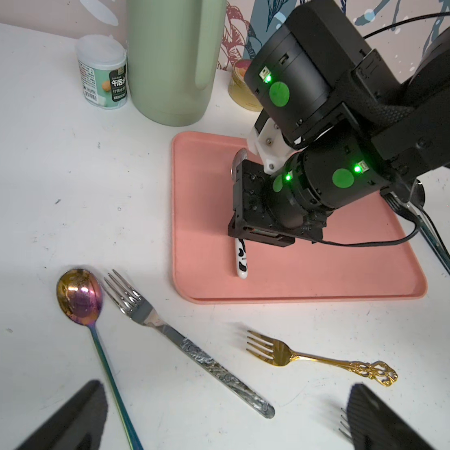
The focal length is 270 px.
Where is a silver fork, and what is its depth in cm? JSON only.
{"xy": [132, 303], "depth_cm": 29.8}
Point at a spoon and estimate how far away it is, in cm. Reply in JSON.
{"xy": [78, 290], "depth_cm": 27.0}
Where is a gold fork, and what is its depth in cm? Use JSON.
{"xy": [276, 354], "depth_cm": 31.0}
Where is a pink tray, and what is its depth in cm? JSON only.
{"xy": [305, 271], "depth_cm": 37.8}
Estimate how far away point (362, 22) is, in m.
0.566
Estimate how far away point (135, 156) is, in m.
0.400
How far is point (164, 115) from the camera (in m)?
0.430
